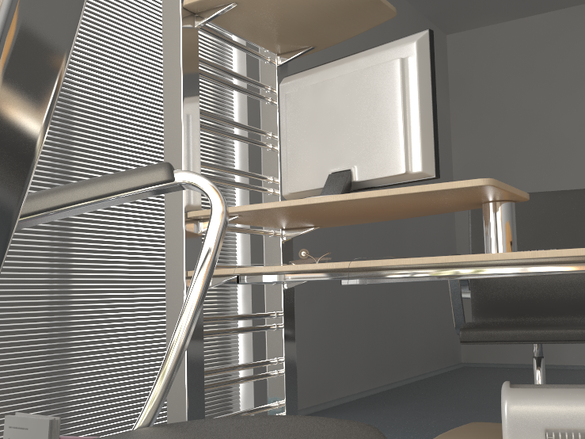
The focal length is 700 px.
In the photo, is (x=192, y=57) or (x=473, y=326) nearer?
(x=192, y=57)

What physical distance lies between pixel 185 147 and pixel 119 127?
118 cm

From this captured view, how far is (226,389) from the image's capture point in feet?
11.3

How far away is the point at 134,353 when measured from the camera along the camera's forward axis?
2958mm

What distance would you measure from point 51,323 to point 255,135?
1539 millimetres

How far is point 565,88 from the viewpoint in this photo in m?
5.81

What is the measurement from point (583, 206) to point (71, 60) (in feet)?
6.89

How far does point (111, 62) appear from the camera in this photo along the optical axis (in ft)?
9.83

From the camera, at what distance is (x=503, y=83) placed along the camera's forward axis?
6.10 meters

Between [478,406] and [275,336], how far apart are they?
209 centimetres

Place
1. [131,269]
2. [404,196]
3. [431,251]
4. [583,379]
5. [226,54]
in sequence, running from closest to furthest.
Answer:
[404,196]
[131,269]
[226,54]
[583,379]
[431,251]

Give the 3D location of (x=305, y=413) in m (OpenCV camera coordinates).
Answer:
(0.07, 1.07, 3.86)

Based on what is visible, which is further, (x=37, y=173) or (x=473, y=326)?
(x=37, y=173)

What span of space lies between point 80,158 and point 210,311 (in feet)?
3.28

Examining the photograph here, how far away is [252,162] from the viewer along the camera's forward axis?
3.68m

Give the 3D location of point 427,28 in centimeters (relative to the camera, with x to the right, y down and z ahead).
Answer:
(115, -163, 601)

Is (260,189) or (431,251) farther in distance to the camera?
(431,251)

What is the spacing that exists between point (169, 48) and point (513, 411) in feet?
4.28

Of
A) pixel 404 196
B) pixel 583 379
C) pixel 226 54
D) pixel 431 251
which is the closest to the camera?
pixel 404 196

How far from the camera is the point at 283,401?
224cm

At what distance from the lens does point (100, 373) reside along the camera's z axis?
9.19 ft

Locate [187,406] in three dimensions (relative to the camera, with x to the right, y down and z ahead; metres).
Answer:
(-0.28, 0.49, 1.85)

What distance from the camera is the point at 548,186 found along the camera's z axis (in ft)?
19.1
